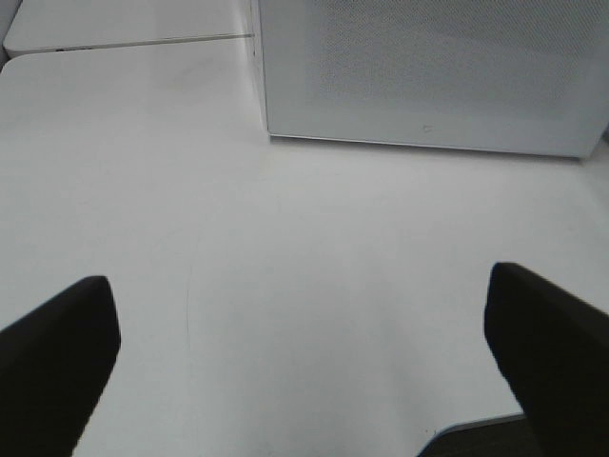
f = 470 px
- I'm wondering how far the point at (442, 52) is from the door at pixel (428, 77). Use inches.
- It comes to 1.1 inches.
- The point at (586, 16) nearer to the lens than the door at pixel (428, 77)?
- Yes
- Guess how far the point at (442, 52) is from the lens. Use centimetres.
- That's 43.4 centimetres.
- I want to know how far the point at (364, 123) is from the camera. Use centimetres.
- Looks like 50.9 centimetres.
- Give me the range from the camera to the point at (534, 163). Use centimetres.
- I'd estimate 51.3 centimetres.
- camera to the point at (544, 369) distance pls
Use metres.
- Looks like 0.099 metres.
